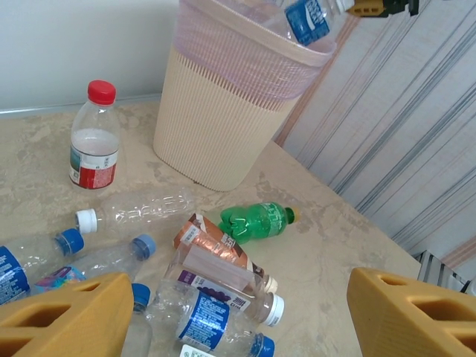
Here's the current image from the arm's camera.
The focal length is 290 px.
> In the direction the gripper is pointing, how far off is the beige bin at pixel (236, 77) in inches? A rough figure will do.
15
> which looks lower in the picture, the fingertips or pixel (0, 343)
pixel (0, 343)
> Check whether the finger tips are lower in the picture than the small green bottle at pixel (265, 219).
yes
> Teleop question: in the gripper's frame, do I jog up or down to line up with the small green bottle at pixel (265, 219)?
down
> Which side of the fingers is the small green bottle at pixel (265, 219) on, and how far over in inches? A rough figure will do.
right by 2
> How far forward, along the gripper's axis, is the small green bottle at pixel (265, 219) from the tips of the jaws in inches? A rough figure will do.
13
